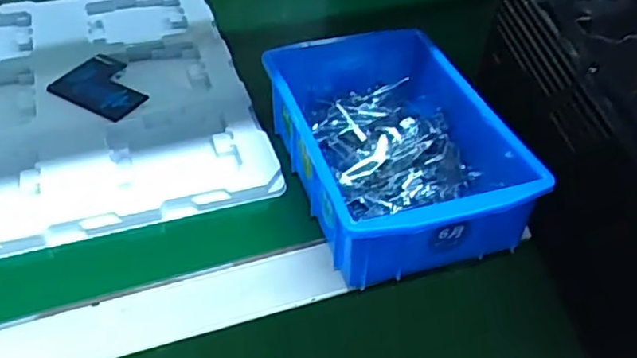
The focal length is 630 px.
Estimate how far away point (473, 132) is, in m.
0.41
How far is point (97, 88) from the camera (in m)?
0.51
